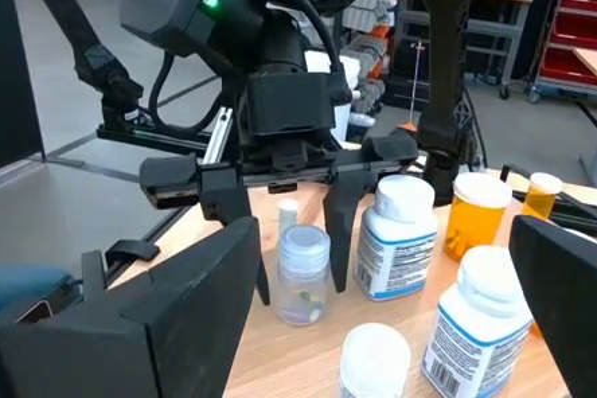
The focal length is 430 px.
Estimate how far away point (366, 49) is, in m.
2.928
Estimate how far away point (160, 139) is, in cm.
79.9
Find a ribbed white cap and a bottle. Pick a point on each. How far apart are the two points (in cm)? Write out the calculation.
Ribbed white cap: pixel (404, 191), depth ≈ 29.0 cm
Bottle: pixel (482, 315), depth ≈ 22.0 cm
Difference across the image ≈ 6.5 cm
Depth difference = 29.0 - 22.0 = 7.0 cm
Straight-line distance = √(difference across the image² + depth difference²) = √(6.5² + 7.0²) = 9.6 cm
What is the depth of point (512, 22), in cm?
391.2
